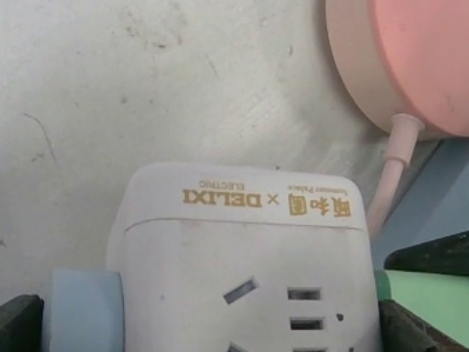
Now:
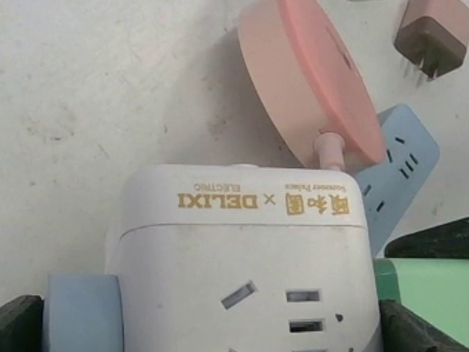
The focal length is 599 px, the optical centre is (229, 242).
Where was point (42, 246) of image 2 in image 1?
[125, 181]
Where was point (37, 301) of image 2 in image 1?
on the gripper
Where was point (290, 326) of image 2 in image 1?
moved
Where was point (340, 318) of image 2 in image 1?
moved
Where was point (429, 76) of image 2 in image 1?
out of view
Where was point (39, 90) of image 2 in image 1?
out of view
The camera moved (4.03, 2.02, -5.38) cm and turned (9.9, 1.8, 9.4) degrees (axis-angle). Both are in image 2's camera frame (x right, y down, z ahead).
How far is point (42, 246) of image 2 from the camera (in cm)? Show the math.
In image 1: (125, 181)
Lens distortion: small
With the camera's turn undone = (125, 181) rotated by (-9.9, -1.8, -9.4) degrees = (105, 304)
Parallax in x = 105 - 42 = 63 px
Pixels from centre = 105 - 229 = -124 px
Depth = (focal length * move right - pixels from centre * move ahead) / parallax = (599 * 4.03 - (-124) * (-5.38)) / 63 = (2413.97 - 667.12) / 63 = 1746.85 / 63 = 27.7 cm
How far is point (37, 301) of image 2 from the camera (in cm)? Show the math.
In image 1: it moves with the camera, so can't triangulate
Depth ≈ 14.4 cm
